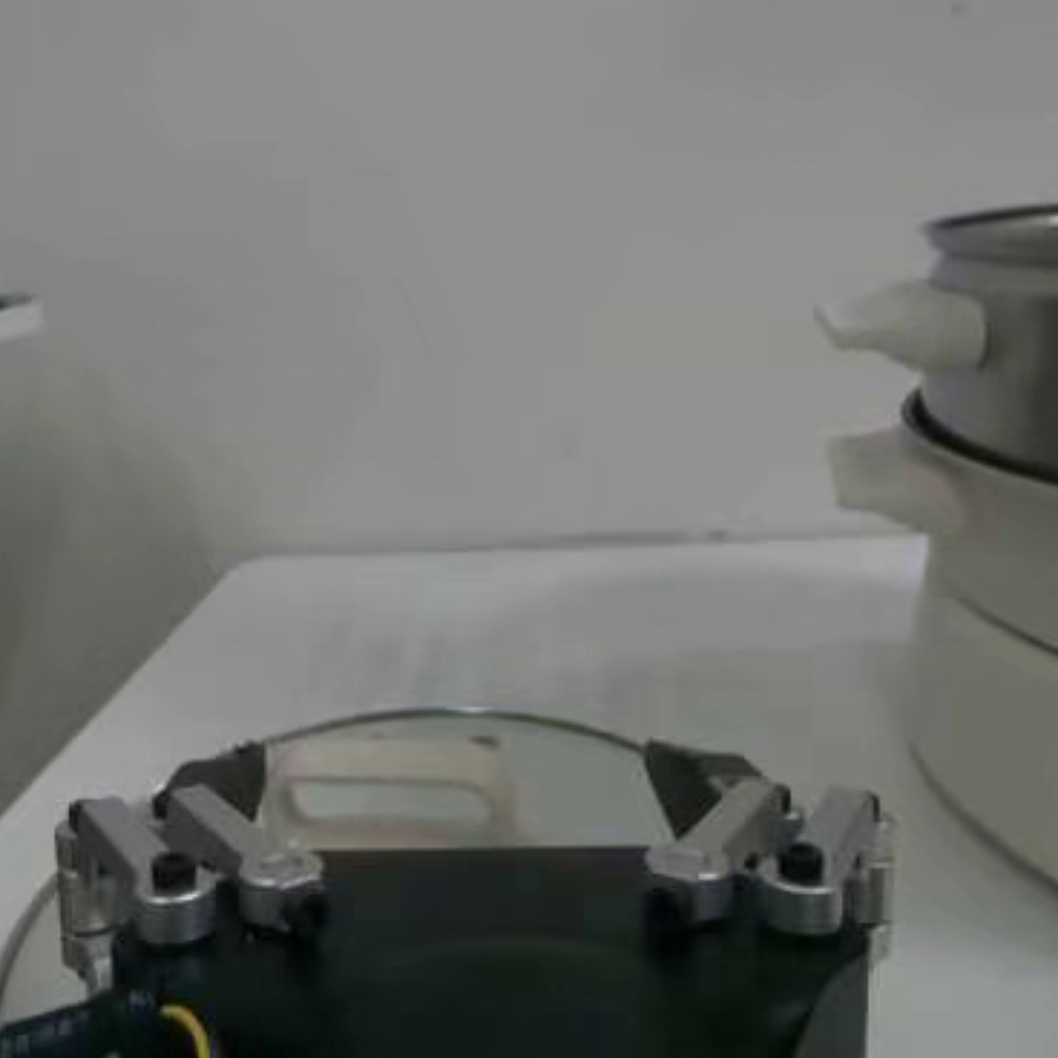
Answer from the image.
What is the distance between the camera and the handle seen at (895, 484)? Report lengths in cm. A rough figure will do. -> 35 cm.
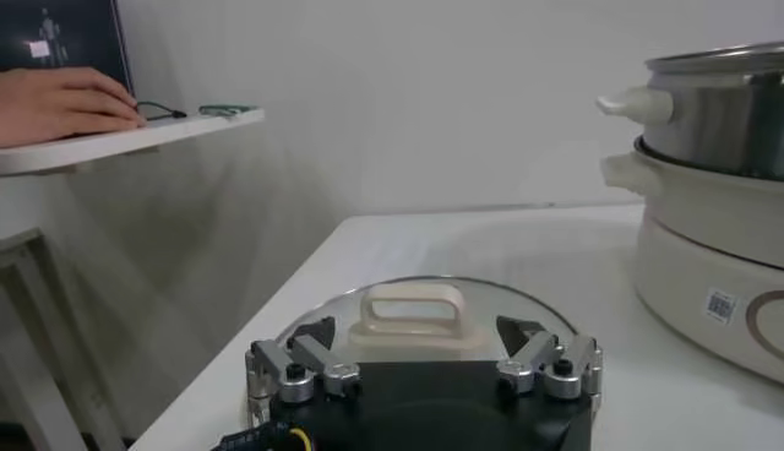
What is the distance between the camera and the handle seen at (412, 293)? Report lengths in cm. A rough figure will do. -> 32 cm.
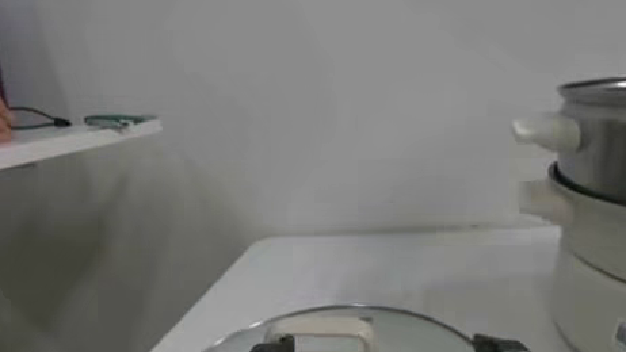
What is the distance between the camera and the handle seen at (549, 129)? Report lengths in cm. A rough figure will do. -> 34 cm.
